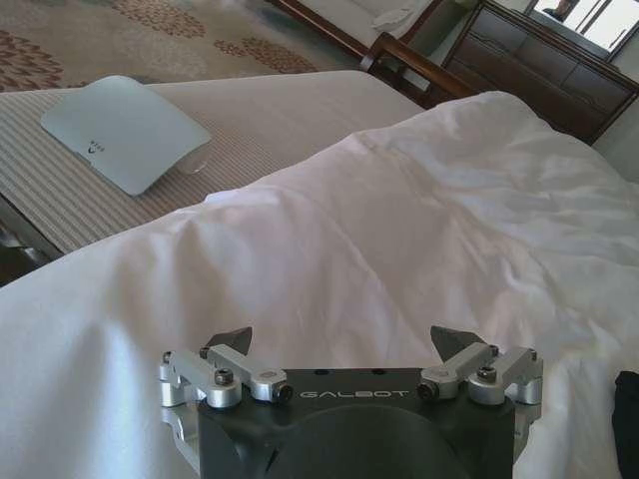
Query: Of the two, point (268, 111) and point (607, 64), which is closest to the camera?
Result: Comparing point (268, 111) with point (607, 64), the nearer to the camera is point (268, 111).
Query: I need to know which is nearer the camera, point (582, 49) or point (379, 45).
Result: Comparing point (582, 49) and point (379, 45), the smaller distance from the camera belongs to point (379, 45).
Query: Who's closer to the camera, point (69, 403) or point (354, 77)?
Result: Measured from the camera, the closer of point (69, 403) and point (354, 77) is point (69, 403).
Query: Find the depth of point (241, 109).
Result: Point (241, 109) sits 2.7 feet from the camera.
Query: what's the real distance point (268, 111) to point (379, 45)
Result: A straight line from point (268, 111) to point (379, 45) would be 2.8 feet long.
